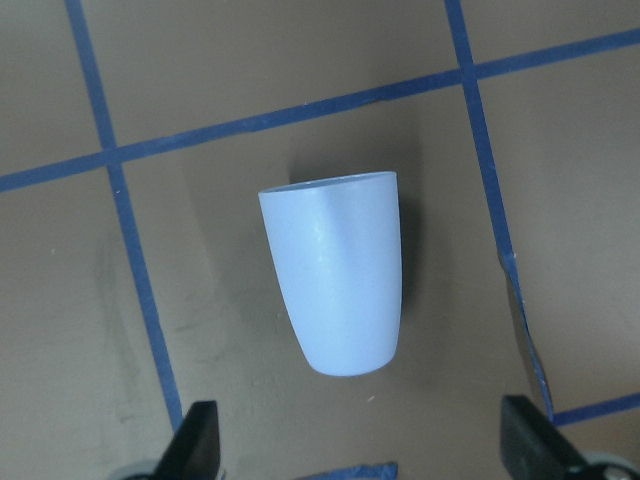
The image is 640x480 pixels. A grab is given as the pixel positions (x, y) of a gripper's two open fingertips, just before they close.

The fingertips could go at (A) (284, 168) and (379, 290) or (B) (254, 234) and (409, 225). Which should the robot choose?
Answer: B

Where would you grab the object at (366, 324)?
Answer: [[261, 288], [417, 265]]

